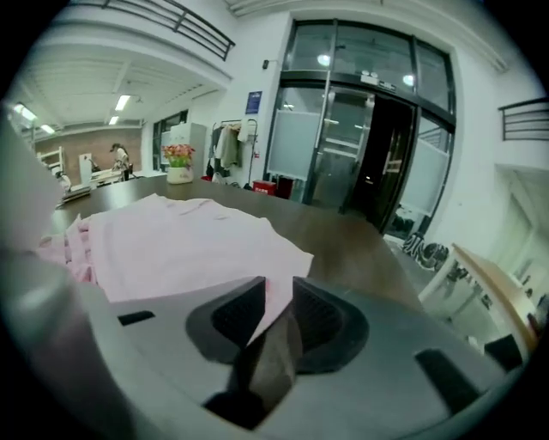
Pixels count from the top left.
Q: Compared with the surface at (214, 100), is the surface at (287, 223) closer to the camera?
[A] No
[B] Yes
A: [B]
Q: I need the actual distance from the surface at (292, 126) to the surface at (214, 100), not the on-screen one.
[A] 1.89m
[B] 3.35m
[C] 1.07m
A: [A]
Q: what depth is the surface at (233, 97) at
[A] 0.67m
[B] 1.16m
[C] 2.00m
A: [C]
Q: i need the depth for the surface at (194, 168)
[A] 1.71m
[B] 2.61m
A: [B]
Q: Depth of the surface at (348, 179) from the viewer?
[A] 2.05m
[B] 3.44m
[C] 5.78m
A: [A]
